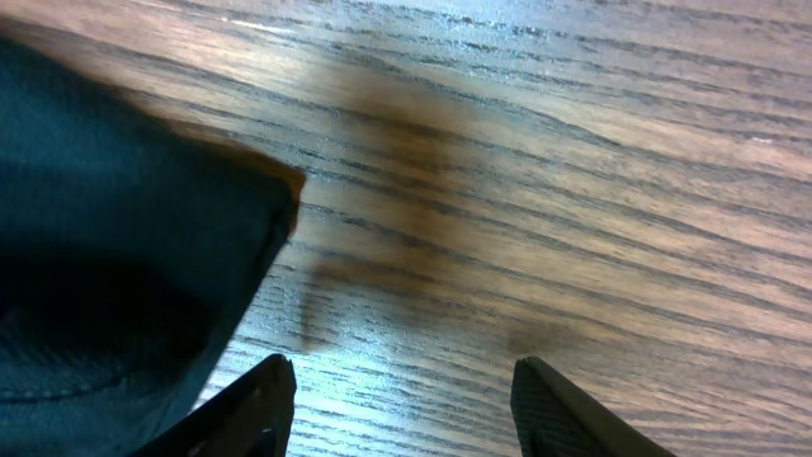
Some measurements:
the dark fabric at pixel (145,224) distance (gripper tips): 2.7 in.
